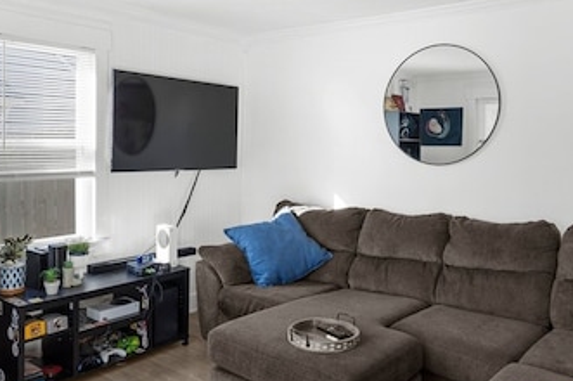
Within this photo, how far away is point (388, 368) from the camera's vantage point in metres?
2.49

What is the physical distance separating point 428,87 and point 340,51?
2.68ft

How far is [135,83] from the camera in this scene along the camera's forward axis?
380cm

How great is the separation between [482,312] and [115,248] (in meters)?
2.47

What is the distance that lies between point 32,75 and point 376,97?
239cm

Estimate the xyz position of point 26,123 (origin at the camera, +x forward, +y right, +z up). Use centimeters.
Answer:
(345, -163, 42)

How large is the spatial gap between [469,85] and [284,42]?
1.66 m

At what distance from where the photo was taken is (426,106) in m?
3.90

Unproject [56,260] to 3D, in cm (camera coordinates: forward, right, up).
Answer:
(333, -138, -41)

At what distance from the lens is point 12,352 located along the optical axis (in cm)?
306

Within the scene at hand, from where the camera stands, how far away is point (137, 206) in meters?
4.12

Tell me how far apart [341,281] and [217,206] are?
147 centimetres

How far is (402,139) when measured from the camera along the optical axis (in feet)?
13.2

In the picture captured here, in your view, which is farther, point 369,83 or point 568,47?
point 369,83

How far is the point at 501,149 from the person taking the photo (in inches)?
142

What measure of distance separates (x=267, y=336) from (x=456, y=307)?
4.09ft

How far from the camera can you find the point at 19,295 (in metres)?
3.18

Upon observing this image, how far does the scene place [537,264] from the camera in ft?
10.4

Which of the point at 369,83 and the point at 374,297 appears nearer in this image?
the point at 374,297

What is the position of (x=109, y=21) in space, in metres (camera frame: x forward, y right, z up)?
(3.81, -1.24, 1.19)
